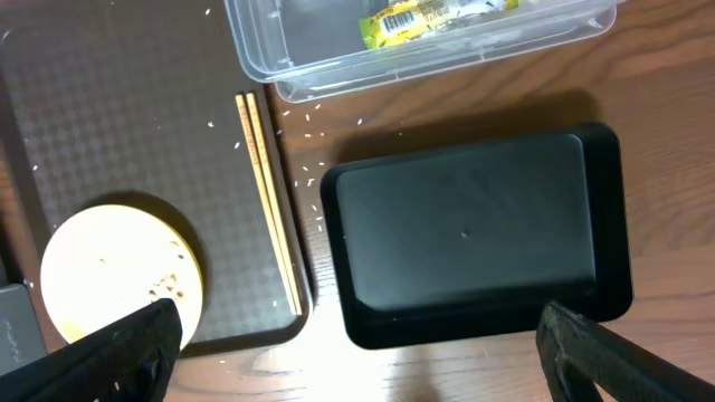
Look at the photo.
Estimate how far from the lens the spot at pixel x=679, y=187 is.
Looks like 35.1 cm.

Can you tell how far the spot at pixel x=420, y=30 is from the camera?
Maybe 31.4 cm.

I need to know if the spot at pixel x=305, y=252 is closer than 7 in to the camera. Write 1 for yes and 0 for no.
0

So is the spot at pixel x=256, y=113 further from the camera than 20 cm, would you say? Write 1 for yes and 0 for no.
1

